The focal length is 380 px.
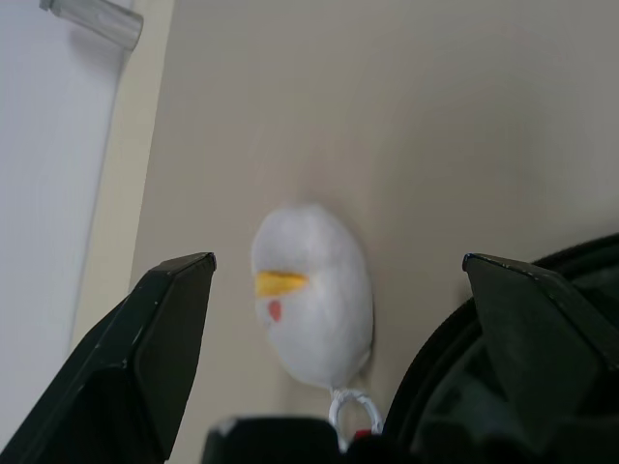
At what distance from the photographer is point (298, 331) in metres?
0.146

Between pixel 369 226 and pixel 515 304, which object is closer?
pixel 515 304

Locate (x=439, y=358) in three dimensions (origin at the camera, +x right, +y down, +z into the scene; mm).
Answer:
(40, 39, 118)

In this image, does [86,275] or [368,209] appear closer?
[368,209]

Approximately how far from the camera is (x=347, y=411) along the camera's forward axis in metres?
0.150

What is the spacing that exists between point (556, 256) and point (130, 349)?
0.106m

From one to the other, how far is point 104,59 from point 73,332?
408 millimetres

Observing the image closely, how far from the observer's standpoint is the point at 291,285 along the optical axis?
0.152 m

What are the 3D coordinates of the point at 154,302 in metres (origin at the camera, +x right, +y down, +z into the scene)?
(-0.028, 0.012, 0.068)

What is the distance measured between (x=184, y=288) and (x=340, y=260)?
0.080 meters

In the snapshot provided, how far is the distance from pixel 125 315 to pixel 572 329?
7.7cm

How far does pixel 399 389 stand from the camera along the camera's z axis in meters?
0.126

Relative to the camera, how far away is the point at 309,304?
14.5 centimetres

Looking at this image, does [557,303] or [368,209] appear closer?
[557,303]

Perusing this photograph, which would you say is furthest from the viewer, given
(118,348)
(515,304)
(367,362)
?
(367,362)

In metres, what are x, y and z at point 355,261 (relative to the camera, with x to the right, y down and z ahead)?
(0.018, 0.011, 0.152)

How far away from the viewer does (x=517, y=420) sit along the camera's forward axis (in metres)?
0.078

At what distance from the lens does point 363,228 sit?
0.164 metres

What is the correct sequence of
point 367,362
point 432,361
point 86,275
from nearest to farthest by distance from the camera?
point 432,361 → point 367,362 → point 86,275

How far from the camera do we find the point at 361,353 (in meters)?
0.143

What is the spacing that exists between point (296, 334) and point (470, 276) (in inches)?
2.78

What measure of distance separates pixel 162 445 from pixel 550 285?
0.078 metres

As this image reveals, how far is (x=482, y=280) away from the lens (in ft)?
0.318
